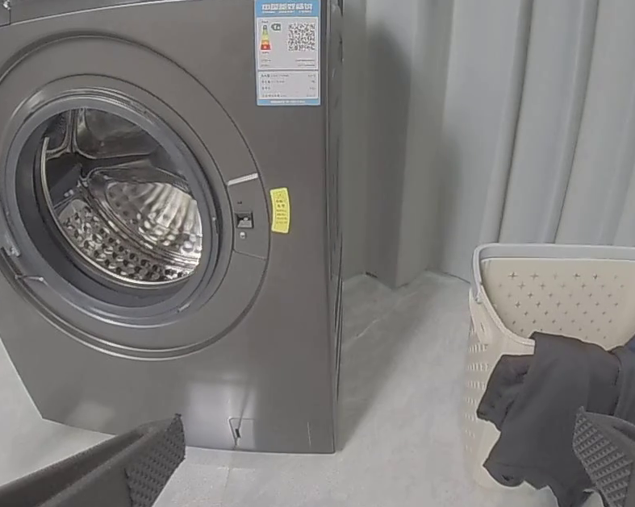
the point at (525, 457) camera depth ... 45.4 centimetres
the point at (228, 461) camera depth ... 72.9 centimetres
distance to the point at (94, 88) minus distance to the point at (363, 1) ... -43.7 centimetres
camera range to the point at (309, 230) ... 49.6 centimetres
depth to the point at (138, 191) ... 83.2 centimetres
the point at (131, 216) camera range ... 83.7 centimetres
